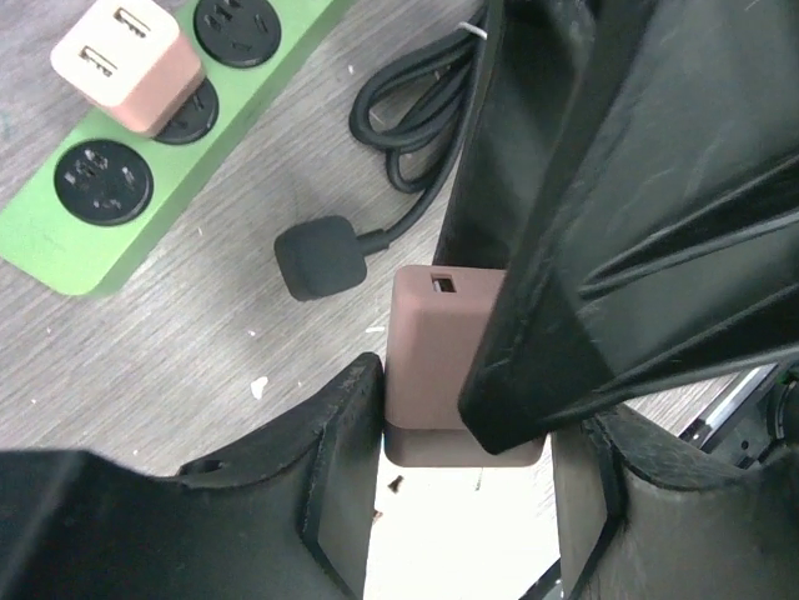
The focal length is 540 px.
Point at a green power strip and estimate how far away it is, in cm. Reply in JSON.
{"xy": [80, 256], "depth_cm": 22.4}
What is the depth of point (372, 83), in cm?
26.1
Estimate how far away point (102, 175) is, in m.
0.223
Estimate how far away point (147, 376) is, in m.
0.258
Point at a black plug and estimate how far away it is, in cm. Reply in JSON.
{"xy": [318, 250], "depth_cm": 24.2}
